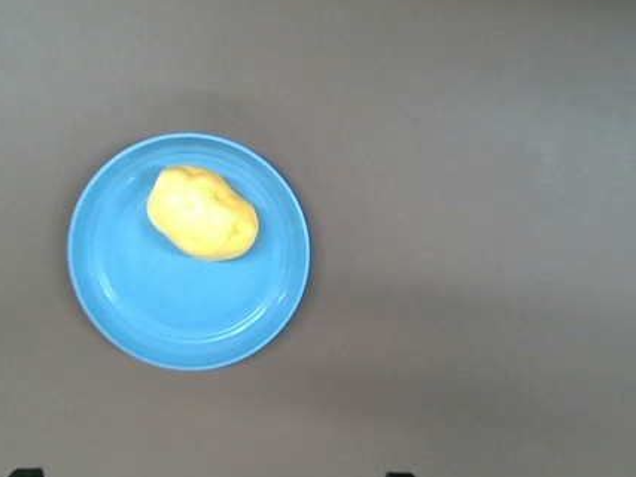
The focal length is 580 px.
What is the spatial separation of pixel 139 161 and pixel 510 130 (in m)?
0.314

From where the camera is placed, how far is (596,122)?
1.730 ft

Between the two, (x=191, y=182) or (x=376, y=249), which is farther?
(x=376, y=249)

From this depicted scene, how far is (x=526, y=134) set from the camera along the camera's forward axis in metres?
0.520

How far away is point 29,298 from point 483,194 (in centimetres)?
40.7

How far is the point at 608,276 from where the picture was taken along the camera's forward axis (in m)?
0.548

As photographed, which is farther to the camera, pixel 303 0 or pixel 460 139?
pixel 460 139

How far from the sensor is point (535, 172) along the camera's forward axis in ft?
1.724

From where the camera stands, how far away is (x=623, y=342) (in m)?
0.559

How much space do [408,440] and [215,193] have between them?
0.297 m

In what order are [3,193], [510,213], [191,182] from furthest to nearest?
[510,213], [3,193], [191,182]

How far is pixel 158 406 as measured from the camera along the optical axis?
505mm

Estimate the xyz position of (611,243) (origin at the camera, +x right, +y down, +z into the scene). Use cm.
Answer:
(26.1, 0.6, 54.4)

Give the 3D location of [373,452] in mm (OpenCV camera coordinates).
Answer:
(51, 202, 539)

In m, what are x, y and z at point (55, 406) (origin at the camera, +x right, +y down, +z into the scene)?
(-0.237, 0.152, 0.492)

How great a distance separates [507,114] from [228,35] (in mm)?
244

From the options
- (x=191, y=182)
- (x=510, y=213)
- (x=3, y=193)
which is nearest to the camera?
(x=191, y=182)

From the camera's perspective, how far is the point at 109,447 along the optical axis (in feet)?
1.653

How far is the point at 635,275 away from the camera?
0.551 metres

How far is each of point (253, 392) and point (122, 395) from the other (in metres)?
0.119

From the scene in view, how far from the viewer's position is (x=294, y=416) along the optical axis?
52.4 centimetres

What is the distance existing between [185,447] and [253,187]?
24.8 centimetres

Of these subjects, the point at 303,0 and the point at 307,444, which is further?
the point at 307,444
